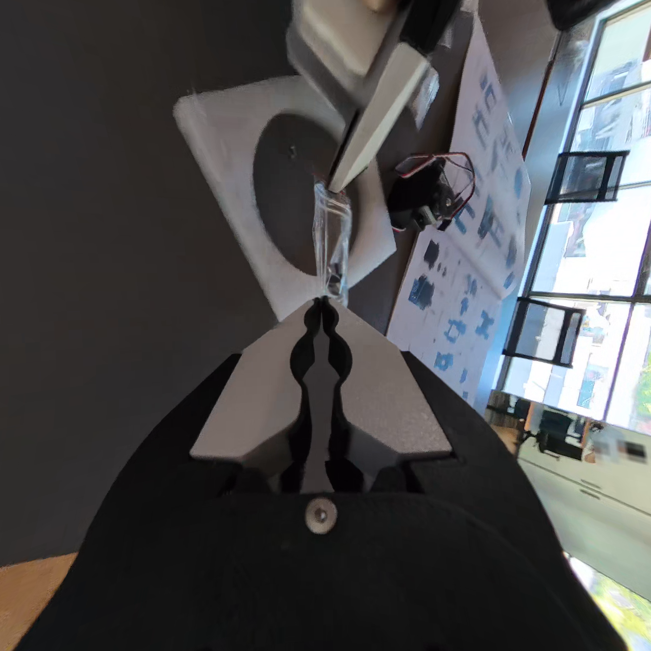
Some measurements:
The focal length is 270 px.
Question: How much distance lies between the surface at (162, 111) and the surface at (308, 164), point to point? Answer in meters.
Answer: 0.079 m

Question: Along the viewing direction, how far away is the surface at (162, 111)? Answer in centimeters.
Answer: 11.8 cm

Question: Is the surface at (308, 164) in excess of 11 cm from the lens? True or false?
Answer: true

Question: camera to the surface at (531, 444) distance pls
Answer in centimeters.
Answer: 296.4 cm

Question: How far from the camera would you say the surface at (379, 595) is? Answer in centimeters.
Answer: 4.1 cm

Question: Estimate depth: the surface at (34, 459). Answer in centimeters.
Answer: 10.8 cm

